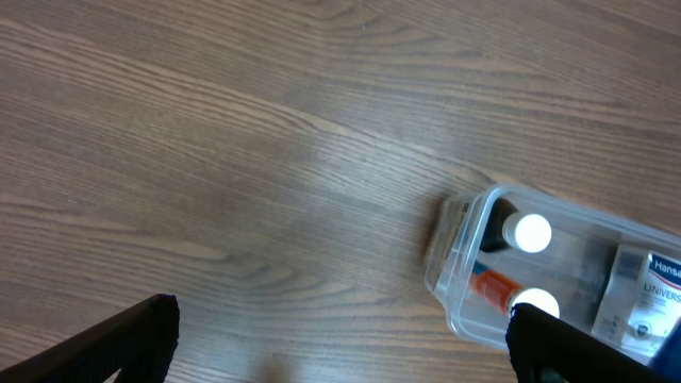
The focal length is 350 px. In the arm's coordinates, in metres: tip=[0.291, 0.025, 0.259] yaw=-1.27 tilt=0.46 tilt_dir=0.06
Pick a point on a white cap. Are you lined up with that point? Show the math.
White cap: pixel (526, 232)
Where the gripper would land: (311, 221)
Error right in the picture ≈ 0.160 m
Error up in the picture ≈ 0.003 m
Picture right, in the arm's axes = (cos(yaw), sin(yaw)) = (cos(-1.27), sin(-1.27)) = (0.296, -0.955)
Picture up, in the arm's axes = (-sin(yaw), cos(yaw)) = (0.955, 0.296)
Move = error right × picture right + error up × picture up = 0.160 × (0.296, -0.955) + 0.003 × (0.955, 0.296) = (0.050, -0.152) m
Target = tip + move = (0.291, 0.025) + (0.050, -0.152) = (0.341, -0.127) m
Length of the move = √(0.050² + (-0.152)²) = 0.160 m
Lined up (within 0.02 m)? 0.160 ≥ 0.02, so no
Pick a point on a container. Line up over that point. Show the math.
Container: pixel (566, 270)
Where the gripper would land: (311, 221)
Error right in the picture ≈ 0.290 m
Error up in the picture ≈ -0.057 m
Picture right, in the arm's axes = (cos(yaw), sin(yaw)) = (cos(-1.27), sin(-1.27)) = (0.296, -0.955)
Picture up, in the arm's axes = (-sin(yaw), cos(yaw)) = (0.955, 0.296)
Move = error right × picture right + error up × picture up = 0.290 × (0.296, -0.955) + (-0.057) × (0.955, 0.296) = (0.031, -0.294) m
Target = tip + move = (0.291, 0.025) + (0.031, -0.294) = (0.322, -0.269) m
Length of the move = √(0.031² + (-0.294)²) = 0.296 m
Lined up already (within 0.02 m)? 0.296 ≥ 0.02, so no
